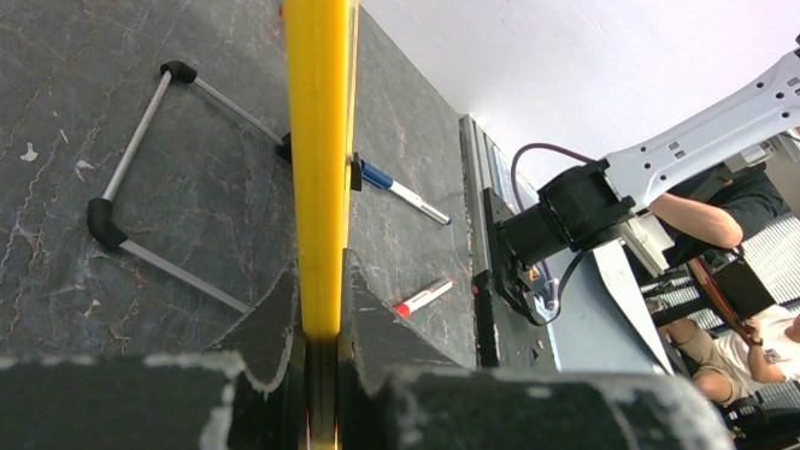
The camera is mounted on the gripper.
**How far must I translate sideways so my jaws align with the white-and-black marker located at column 374, row 175? A rough figure will do. Don't use digits.**
right by forty-one millimetres

**Tell me how much farther the gripper must advance to line up with the white-and-black marker located at column 374, row 175. A rough figure will do. Don't use digits.**
two hundred thirty-three millimetres

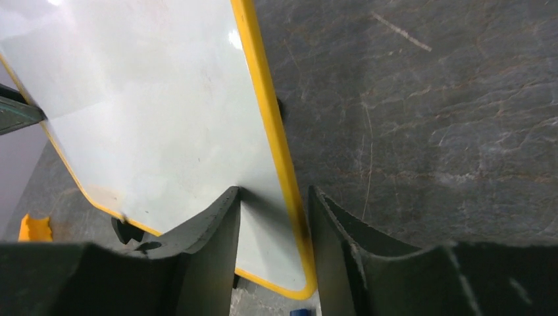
**How far must I translate sideways so my jaws align with the yellow strip located at column 279, row 149? A rough figure will do. Don't use digits.**
right by two millimetres

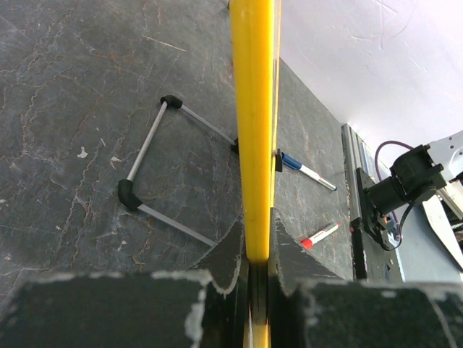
**How far must I translate sideways so my jaws align with the marker located at column 323, row 232? A rough figure will do. Don't use digits.**
right by eighty-five millimetres

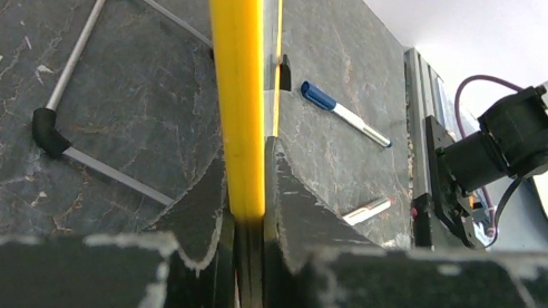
**How far must I translate sideways so my jaws align with the marker located at column 314, row 94? A rough figure will do. Don't use digits.**
right by fifty-seven millimetres

